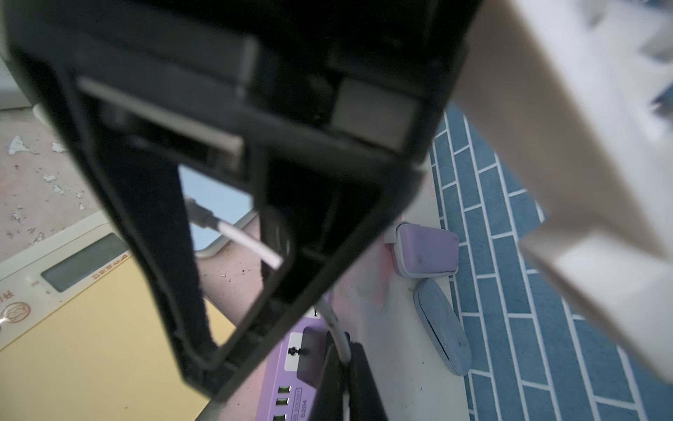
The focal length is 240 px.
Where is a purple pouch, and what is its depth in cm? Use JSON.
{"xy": [424, 247], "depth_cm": 40.7}
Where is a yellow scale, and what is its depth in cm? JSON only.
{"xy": [87, 363], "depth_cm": 16.8}
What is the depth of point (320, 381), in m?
0.075
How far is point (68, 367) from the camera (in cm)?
16.3
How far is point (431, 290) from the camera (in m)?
0.409
